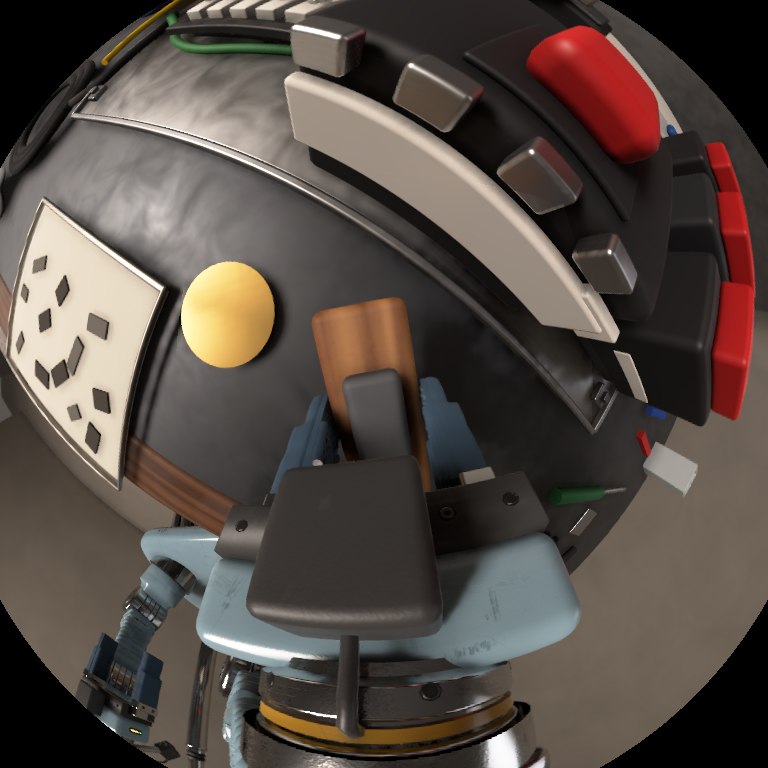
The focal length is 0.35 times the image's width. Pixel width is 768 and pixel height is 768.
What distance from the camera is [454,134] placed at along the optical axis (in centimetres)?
6.7

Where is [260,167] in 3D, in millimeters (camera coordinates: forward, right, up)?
(132, -90, 157)

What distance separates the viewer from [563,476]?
1.038 ft

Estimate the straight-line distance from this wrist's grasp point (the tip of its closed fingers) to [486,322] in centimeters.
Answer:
11.3

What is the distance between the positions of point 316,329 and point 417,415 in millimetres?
72

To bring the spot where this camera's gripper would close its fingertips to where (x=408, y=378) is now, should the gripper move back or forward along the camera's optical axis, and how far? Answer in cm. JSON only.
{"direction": "back", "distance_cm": 1.8}

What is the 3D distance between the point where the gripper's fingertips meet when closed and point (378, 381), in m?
0.03

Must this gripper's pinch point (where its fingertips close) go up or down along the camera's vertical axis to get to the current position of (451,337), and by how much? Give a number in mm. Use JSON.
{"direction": "up", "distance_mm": 54}

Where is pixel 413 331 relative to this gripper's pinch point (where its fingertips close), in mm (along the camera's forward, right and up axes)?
(62, 28, 57)

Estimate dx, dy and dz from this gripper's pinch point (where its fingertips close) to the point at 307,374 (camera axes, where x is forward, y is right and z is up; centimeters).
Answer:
(5.5, -6.0, 2.1)

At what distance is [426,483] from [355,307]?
11.5 cm

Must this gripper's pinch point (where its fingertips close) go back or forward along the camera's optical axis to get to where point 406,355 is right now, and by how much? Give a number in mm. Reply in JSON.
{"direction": "back", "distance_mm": 22}

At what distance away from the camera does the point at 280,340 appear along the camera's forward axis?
0.661ft

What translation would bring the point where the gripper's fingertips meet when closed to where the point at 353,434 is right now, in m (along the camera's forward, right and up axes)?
(-0.018, -0.013, -0.014)

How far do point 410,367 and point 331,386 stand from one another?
0.04 metres

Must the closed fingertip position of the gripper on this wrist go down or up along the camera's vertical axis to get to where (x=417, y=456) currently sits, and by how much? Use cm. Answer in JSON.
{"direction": "down", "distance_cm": 3.0}

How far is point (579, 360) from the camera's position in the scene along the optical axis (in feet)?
0.79

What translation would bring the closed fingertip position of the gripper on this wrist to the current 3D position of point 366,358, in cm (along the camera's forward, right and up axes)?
(-2.3, -0.5, 2.6)

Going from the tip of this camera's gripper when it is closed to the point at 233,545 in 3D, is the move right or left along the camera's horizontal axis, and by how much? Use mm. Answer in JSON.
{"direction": "left", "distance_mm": 40}

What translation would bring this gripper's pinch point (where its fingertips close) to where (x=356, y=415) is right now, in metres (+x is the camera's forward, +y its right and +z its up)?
(-0.025, -0.010, -0.003)
